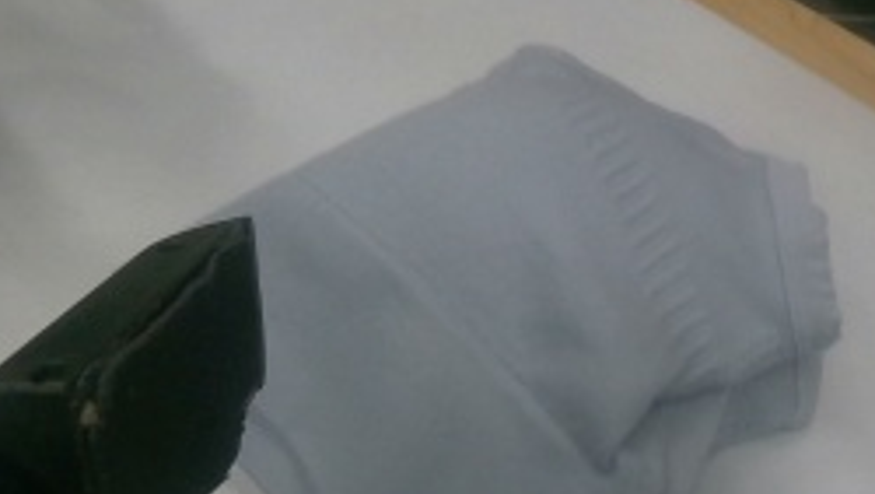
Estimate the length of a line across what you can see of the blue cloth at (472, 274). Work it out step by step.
Actual span ≈ 13.3 cm
Edge pixels: (343, 145), (689, 492)
Apparent span = √((689 - 343)² + (492 - 145)²) = 490 px
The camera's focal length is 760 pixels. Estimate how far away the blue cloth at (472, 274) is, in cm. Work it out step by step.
Distance = focal length × actual span / apparent span = 760 × 13.3 / 490 = 20.6 cm
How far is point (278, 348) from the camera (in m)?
0.202
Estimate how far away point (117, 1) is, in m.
0.332
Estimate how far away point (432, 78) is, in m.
0.331
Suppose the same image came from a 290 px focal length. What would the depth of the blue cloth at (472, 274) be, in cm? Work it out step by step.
Distance = focal length × actual span / apparent span = 290 × 13.3 / 490 = 7.9 cm
